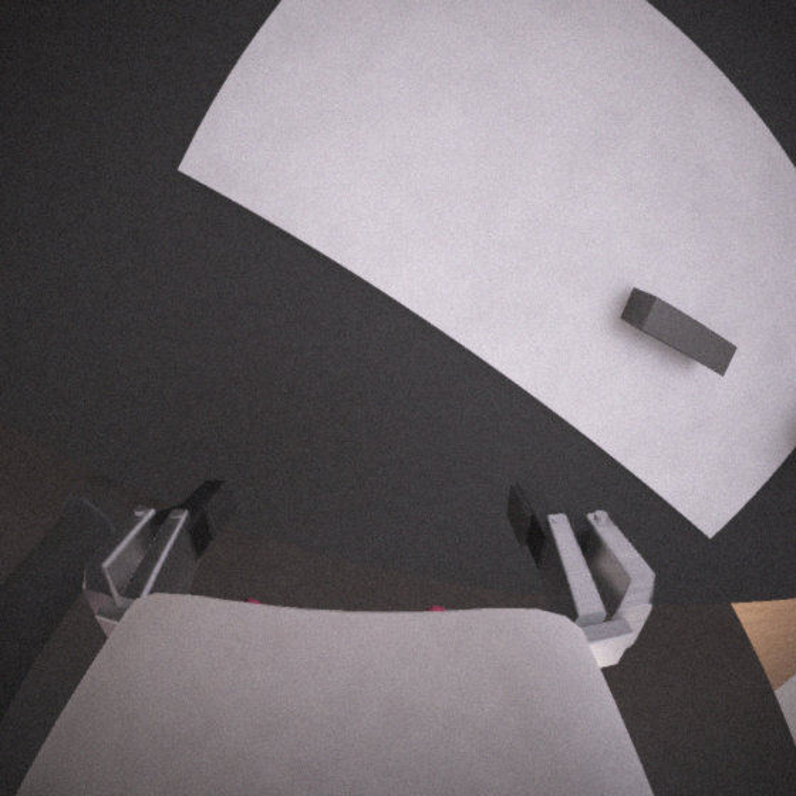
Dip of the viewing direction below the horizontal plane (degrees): 65
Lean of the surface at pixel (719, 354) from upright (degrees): 90
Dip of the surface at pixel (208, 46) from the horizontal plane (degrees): 0
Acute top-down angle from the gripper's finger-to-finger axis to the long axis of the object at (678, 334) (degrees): 18
